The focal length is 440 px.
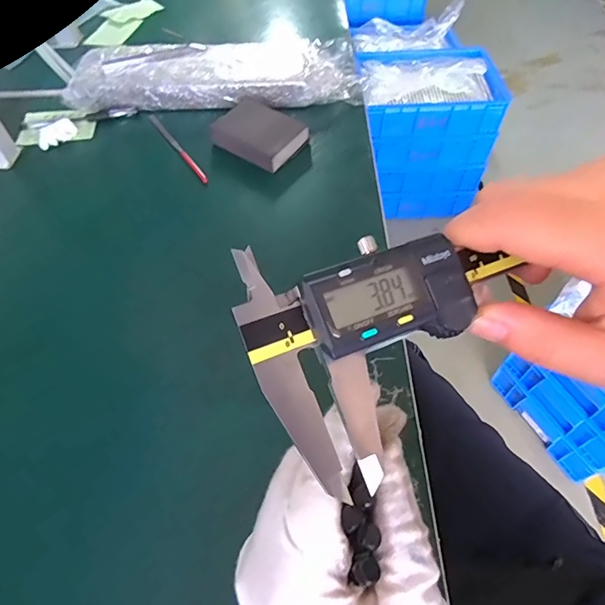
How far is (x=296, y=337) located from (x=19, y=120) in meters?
0.607

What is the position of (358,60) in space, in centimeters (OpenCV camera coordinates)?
(15.8, -67.7, 124.0)

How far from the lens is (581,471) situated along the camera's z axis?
0.938 metres

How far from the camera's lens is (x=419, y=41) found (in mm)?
1392

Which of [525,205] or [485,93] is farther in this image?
[485,93]

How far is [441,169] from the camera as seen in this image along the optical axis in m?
1.281

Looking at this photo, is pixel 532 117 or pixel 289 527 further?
pixel 532 117

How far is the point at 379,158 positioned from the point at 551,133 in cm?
98.1

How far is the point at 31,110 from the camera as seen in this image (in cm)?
57.3

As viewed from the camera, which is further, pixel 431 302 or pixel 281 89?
pixel 281 89

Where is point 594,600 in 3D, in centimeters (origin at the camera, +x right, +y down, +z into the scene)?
(20.8, 21.3, 31.5)

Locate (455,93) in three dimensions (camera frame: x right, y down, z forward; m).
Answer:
(0.406, -0.553, 1.173)

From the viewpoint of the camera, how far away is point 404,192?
1355 mm

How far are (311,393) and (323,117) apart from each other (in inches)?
19.28

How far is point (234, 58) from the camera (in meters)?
0.567

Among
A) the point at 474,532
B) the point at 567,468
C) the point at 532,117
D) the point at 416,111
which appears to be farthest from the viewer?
the point at 532,117

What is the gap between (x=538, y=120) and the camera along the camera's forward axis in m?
1.759

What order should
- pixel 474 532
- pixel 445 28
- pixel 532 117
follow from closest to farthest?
1. pixel 474 532
2. pixel 445 28
3. pixel 532 117

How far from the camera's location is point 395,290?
0.496 feet

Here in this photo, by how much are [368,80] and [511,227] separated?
3.942 feet

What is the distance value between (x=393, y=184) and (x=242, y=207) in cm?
93.5

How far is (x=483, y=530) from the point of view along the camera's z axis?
0.418 metres

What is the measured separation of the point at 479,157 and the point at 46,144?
1.114 m
